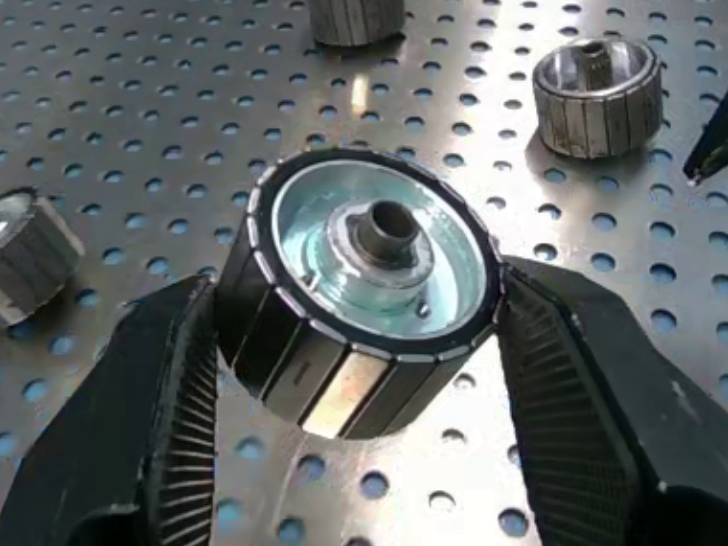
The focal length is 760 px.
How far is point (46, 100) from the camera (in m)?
0.278
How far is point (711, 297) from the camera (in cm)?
19.2
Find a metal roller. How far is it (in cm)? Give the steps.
Pixel: (596, 85)
Edge pixels: (534, 101), (662, 94)
Span in the image = √((662 - 534)² + (101 - 94)²) = 128 px
True span ≈ 3.6 cm
Distance from the camera = focal length × true span / span in the image = 760 × 3.6 / 128 = 21.4 cm
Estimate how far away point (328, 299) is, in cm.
9.3
